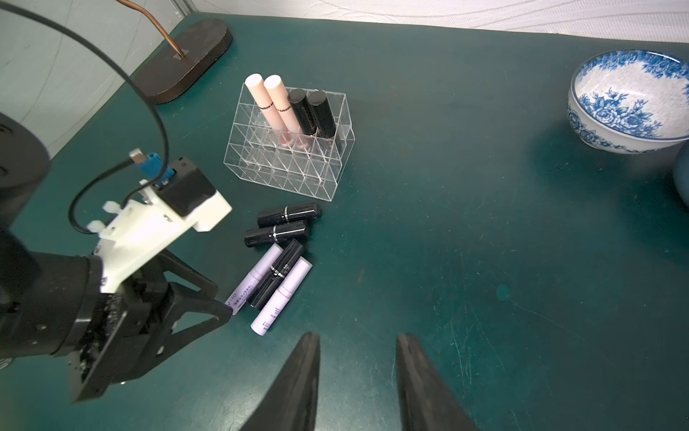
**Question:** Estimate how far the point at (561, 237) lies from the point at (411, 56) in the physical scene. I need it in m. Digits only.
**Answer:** 0.33

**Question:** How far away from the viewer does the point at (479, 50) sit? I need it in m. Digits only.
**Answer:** 0.39

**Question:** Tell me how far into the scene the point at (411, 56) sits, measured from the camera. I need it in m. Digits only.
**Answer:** 0.41

